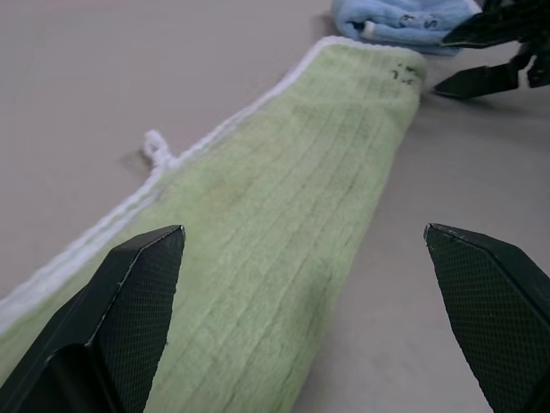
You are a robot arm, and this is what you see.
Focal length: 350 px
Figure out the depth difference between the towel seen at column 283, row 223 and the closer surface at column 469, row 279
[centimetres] 9.6 centimetres.
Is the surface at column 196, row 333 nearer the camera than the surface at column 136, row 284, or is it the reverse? The surface at column 136, row 284.
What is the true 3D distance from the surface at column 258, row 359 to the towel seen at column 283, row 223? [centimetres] 6.9 centimetres.
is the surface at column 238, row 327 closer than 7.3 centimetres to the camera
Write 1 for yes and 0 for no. 0
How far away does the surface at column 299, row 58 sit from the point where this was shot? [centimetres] 35.1 centimetres.
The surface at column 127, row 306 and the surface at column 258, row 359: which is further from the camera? The surface at column 258, row 359.
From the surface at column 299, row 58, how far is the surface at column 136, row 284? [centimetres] 32.9 centimetres.
